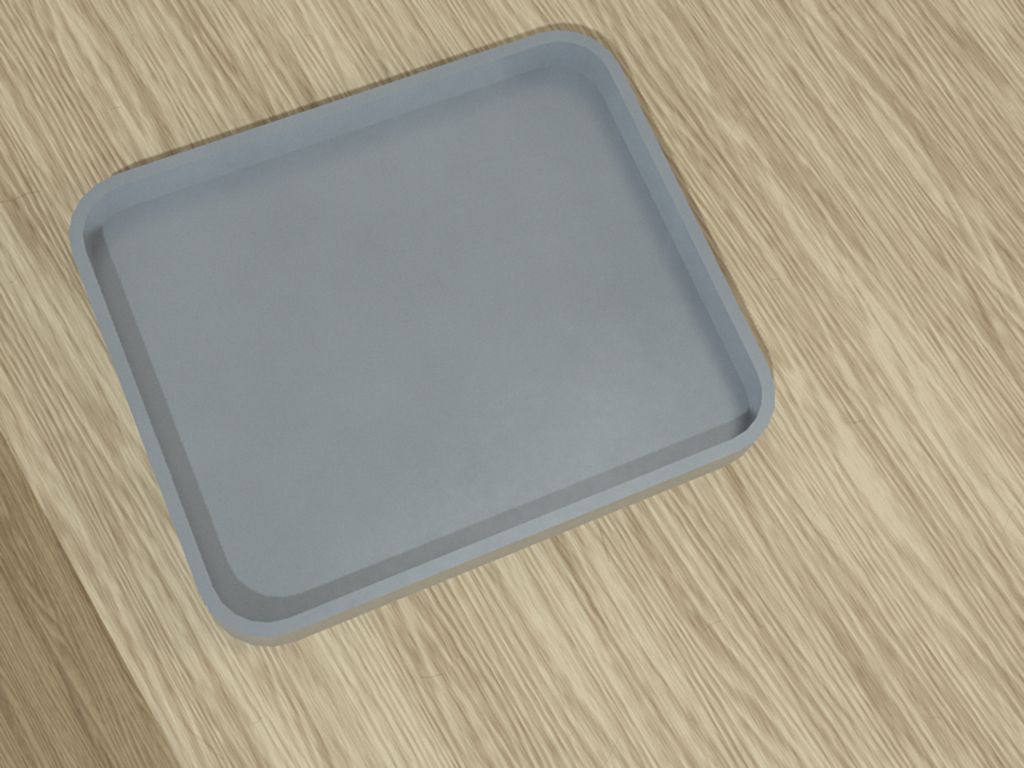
What is the true 3D distance from the surface at [534, 412] to the surface at [434, 527], in mm? Answer: about 63 mm
Camera distance of the tray seen at [416, 332], in mm? Answer: about 644 mm
So how far away from us is the surface at [486, 541] in this picture, in mm? Answer: about 598 mm
Looking at this photo, what's the depth of the surface at [469, 244], in mm? Answer: about 658 mm
Let me check the distance from the surface at [736, 345] to the tray seen at [416, 332]. (in mm) Answer: about 132 mm
Give me the depth of the surface at [377, 139]. (in mm) Answer: about 669 mm
distance camera the surface at [534, 412]
(in mm) Answer: about 638 mm
What's the camera's distance to the surface at [168, 139], in mm? Answer: about 663 mm
